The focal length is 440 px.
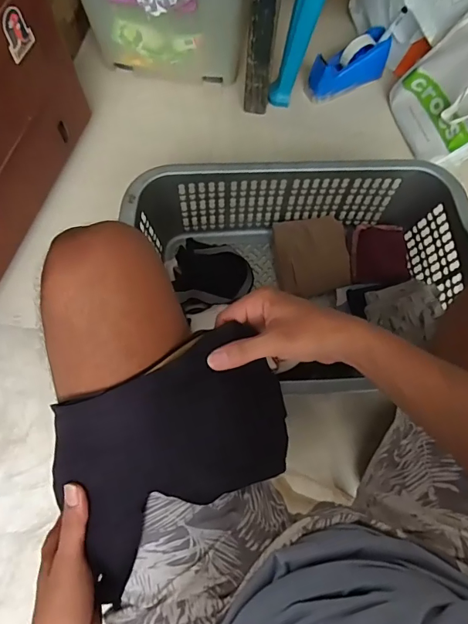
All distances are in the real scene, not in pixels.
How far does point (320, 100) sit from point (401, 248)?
429mm

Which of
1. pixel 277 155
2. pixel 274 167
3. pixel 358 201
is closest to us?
pixel 274 167

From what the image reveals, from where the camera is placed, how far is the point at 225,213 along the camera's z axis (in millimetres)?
914

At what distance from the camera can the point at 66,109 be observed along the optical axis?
2.975 ft

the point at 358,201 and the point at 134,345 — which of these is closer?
the point at 134,345

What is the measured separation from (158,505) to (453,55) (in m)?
1.00

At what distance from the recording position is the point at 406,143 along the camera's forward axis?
104.8 centimetres

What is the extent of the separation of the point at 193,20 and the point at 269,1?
0.721 feet

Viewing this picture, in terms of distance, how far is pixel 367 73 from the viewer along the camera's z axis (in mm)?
1052

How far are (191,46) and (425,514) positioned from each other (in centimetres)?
98.4

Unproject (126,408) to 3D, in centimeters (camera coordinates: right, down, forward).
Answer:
(-9.0, 8.1, 37.0)

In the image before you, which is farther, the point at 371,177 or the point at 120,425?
the point at 371,177

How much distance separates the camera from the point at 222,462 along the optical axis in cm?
39.1

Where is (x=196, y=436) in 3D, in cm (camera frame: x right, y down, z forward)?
(-3.3, 10.9, 38.7)

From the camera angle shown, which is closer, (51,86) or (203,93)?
(51,86)

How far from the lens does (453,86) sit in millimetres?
930

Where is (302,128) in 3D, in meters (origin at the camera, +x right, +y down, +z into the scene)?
(0.175, -0.470, 1.135)

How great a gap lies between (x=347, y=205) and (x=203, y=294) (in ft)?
1.16

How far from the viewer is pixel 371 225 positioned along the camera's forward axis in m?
0.96

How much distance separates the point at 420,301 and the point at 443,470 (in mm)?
447

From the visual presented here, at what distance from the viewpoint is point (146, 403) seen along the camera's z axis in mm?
376

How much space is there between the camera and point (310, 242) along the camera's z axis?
92.8 cm

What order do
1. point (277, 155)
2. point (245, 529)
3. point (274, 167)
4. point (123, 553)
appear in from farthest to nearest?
point (277, 155), point (274, 167), point (245, 529), point (123, 553)
